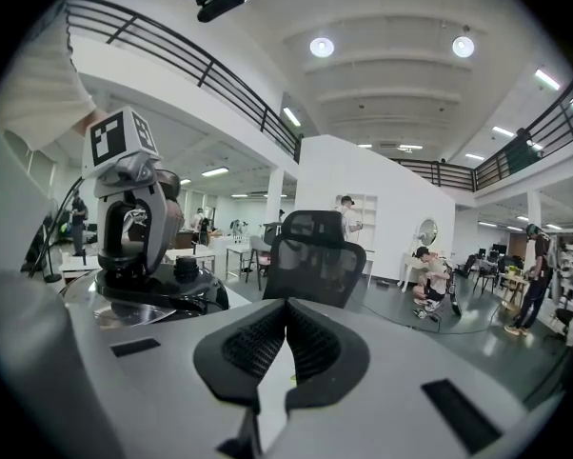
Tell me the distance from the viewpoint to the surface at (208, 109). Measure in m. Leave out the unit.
1.80
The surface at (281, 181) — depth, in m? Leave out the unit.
3.76
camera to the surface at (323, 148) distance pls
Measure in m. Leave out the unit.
4.04
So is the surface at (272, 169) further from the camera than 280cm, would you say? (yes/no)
Yes
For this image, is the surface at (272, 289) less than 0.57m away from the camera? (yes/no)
No
